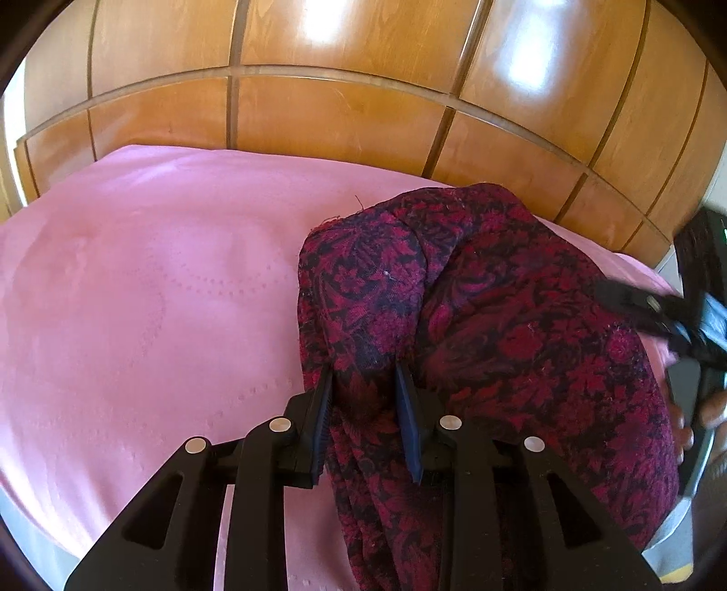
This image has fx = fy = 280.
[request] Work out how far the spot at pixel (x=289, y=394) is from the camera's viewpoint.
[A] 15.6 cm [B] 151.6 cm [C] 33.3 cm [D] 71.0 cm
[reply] [A] 15.6 cm
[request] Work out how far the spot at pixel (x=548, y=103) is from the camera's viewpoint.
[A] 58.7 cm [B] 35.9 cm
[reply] [B] 35.9 cm
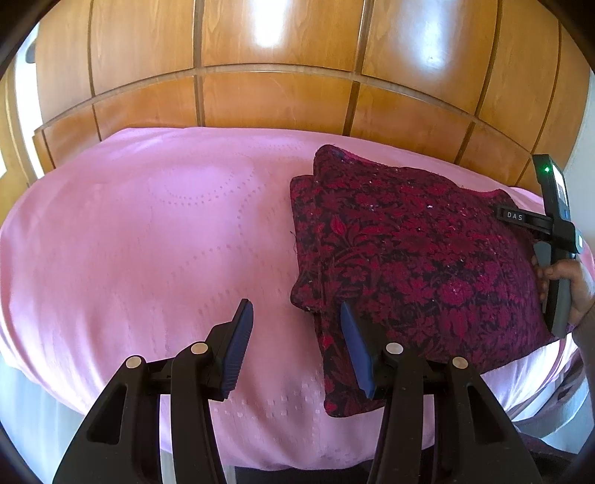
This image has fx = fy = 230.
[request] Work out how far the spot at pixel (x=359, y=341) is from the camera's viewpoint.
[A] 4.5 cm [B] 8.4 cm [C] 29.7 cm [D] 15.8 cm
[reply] [B] 8.4 cm
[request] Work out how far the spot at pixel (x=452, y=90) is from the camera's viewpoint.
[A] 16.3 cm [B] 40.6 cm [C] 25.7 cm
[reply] [B] 40.6 cm
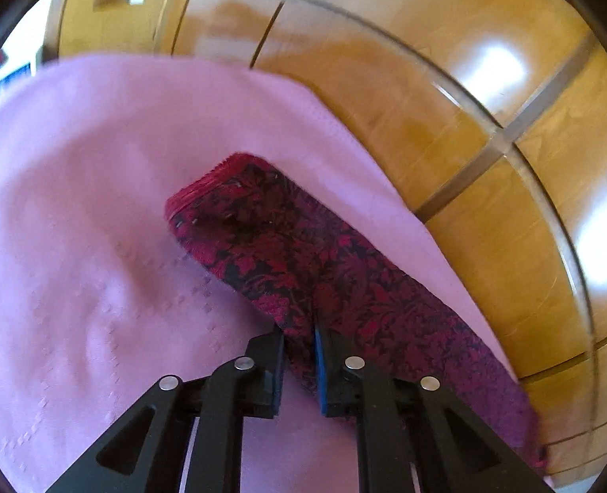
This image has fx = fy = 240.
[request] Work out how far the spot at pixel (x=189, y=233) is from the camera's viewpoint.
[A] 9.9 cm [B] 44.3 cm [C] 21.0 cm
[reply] [A] 9.9 cm
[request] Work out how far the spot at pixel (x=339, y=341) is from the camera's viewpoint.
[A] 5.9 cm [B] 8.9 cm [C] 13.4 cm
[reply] [B] 8.9 cm
